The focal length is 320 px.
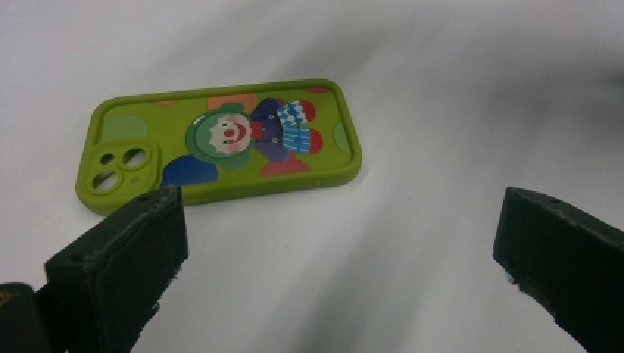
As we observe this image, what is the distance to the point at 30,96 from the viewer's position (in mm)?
207

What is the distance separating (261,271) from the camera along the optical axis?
0.498 ft

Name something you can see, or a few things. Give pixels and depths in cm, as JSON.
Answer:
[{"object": "green phone case", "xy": [221, 138], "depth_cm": 18.0}]

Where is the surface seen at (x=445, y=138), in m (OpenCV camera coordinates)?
(0.085, -0.023, 0.201)

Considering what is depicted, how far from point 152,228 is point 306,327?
0.09 meters

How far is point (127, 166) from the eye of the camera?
0.544 ft

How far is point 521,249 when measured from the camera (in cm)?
8.0

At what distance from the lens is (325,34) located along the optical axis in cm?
25.4

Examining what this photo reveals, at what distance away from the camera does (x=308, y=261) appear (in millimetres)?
156

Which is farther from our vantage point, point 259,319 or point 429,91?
point 429,91

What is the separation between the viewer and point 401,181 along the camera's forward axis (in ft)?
0.60

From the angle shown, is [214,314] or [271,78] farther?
[271,78]

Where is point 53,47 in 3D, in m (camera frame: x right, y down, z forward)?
(-0.189, -0.094, 0.233)

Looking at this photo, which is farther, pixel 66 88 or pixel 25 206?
pixel 66 88

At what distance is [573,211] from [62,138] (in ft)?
0.79

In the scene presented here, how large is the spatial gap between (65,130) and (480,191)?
25.0 cm

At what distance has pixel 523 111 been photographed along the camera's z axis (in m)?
0.22

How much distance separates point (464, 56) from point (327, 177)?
6.48 inches
